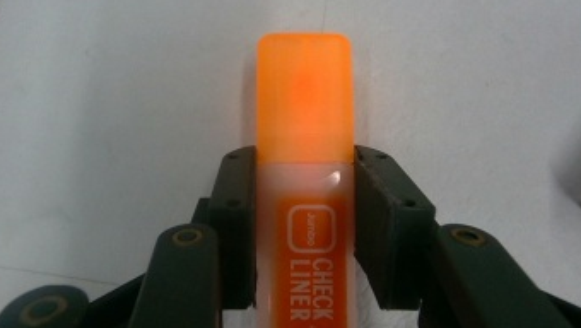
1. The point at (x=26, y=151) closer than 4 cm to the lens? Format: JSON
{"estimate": false}
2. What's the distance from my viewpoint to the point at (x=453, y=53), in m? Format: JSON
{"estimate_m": 0.123}
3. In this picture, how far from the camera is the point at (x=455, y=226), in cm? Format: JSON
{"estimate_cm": 7.3}
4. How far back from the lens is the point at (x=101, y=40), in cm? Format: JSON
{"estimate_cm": 11.7}
